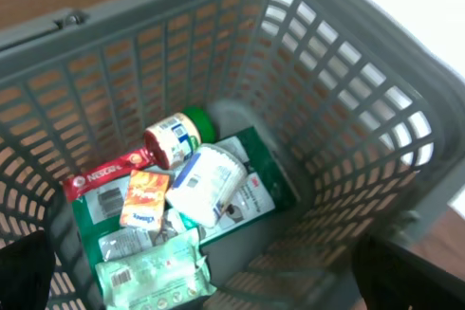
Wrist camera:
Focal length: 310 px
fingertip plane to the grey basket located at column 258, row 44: 14.5 in
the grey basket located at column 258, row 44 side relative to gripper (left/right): right
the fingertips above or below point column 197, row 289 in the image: above
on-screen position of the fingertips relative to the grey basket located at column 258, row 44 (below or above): below
